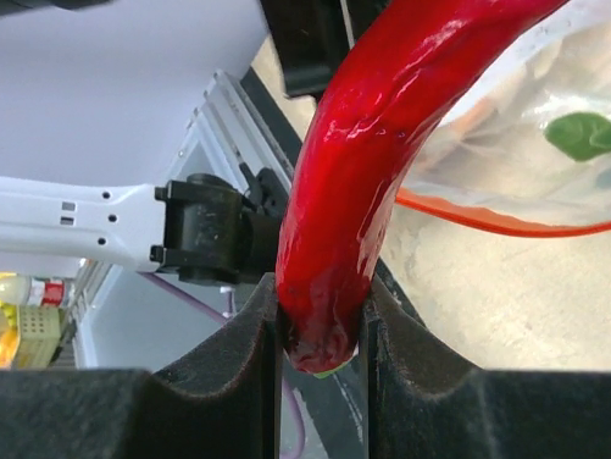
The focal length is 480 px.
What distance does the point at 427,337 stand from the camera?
92mm

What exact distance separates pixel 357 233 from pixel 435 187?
0.273 meters

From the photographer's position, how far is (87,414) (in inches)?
1.31

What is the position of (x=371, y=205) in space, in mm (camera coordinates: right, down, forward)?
(14, -5, 99)

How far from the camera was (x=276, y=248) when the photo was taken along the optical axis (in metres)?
0.444

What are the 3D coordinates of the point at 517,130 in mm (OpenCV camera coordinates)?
(146, -68, 322)

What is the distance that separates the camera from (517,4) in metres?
0.072

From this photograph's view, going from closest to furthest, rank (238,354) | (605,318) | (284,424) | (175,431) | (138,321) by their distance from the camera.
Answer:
(175,431)
(238,354)
(605,318)
(284,424)
(138,321)

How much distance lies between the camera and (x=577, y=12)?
28.4 cm

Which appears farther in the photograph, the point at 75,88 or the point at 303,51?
the point at 75,88

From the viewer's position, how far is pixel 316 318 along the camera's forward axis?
0.118 metres

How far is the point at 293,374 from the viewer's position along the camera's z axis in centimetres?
46.1

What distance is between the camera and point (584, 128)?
0.286 m

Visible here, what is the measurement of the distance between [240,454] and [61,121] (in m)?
0.639

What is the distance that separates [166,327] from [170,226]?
324mm

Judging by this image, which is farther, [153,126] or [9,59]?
[153,126]

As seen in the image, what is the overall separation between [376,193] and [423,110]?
2.0cm

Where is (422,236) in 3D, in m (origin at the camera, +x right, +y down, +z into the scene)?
(0.095, 0.005, 0.384)

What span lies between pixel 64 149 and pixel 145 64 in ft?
0.518

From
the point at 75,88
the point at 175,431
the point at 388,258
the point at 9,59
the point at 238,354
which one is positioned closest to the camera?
the point at 175,431

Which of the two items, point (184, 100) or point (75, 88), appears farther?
point (184, 100)

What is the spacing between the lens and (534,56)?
12.01 inches
